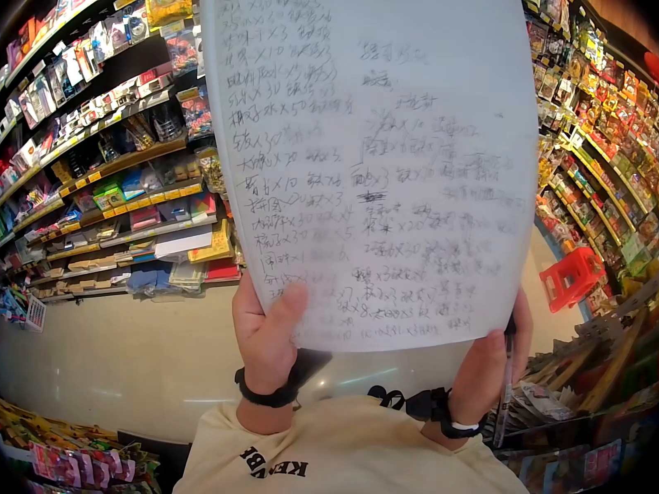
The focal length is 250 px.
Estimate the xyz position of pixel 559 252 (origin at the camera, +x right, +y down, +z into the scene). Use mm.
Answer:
(2542, 80, 1920)

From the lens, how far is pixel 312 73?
9.7 centimetres

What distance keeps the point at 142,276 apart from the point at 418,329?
78.55 inches

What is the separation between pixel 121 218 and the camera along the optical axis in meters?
1.183

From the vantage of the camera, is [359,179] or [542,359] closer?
[359,179]

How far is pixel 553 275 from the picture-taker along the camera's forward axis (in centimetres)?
169.2

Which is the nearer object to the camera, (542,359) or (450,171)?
(450,171)

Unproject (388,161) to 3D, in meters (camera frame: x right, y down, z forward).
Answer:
(0.031, -0.044, 0.123)

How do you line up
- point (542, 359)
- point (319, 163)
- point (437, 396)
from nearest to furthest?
point (319, 163) < point (437, 396) < point (542, 359)

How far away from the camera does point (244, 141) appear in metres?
0.109

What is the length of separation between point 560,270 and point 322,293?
2689 mm

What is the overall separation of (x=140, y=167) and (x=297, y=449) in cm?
142.0

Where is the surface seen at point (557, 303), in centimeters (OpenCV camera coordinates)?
(208.4, 53.0, 155.0)

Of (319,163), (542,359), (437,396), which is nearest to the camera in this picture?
(319,163)

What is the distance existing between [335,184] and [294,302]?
0.247ft

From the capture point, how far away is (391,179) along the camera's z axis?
12.7 cm

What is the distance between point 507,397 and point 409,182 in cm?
18.8

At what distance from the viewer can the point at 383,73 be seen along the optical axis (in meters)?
0.099

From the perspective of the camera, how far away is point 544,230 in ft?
6.665

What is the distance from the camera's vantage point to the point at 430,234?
139 millimetres

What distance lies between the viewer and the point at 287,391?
223 mm

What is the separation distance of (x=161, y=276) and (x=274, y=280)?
1.770 meters
